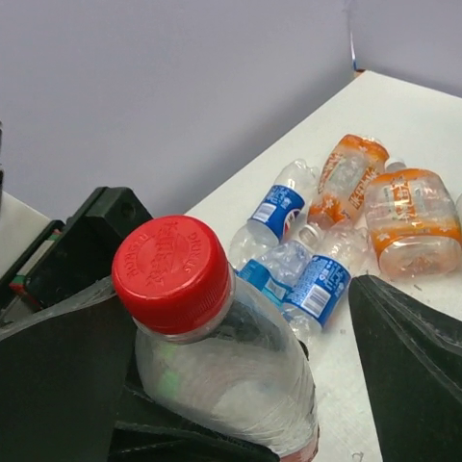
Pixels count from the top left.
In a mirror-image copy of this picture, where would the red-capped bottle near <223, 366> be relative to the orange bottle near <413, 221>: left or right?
Right.
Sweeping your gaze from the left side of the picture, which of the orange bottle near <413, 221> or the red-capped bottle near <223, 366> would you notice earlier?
The red-capped bottle.
